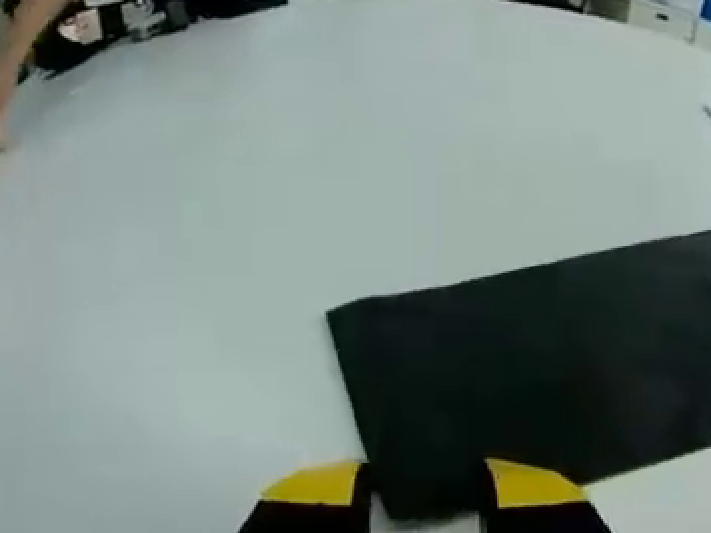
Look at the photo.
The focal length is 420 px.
Along the viewing direction, how far away is point (340, 314)?
Answer: The z-distance from the camera to point (340, 314) is 17.1 cm.
Point (662, 28) vs point (408, 112): how much deeper into the scene is the first?
Answer: Seen from the camera, point (662, 28) lies further off than point (408, 112) by about 122.1 cm.
Give the range difference of point (650, 304) relative to point (672, 460).
Answer: Point (650, 304) is more remote from the camera than point (672, 460) by 5.0 cm.
ok so point (186, 106) and point (700, 318), which one is further away from the camera in this shot
Answer: Comparing point (186, 106) with point (700, 318), the object at greater depth is point (186, 106).
How far does point (662, 28) sit from point (700, 318)?
Answer: The actual distance between point (700, 318) and point (662, 28) is close to 236.9 cm.
